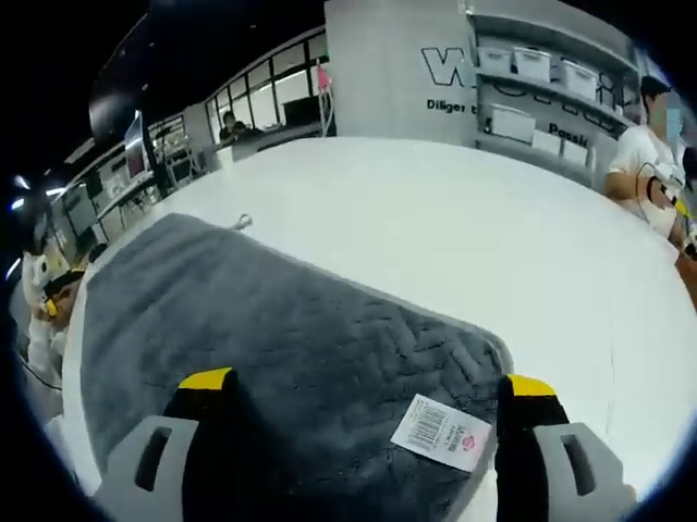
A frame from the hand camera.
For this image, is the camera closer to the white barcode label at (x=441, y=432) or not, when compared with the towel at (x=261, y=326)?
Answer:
Yes.
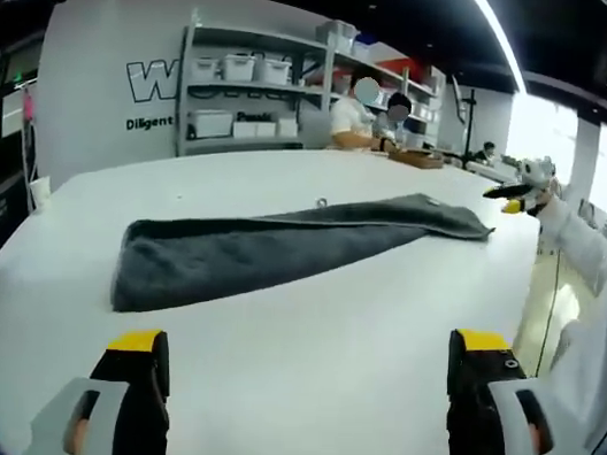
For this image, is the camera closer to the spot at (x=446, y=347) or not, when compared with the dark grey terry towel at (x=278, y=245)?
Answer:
Yes.
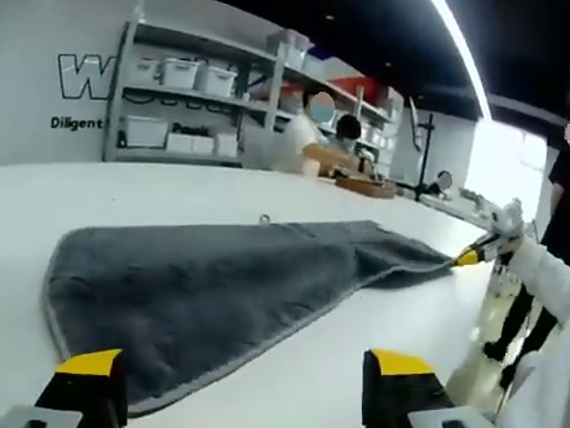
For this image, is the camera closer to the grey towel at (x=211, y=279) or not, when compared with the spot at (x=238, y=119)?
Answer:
Yes.
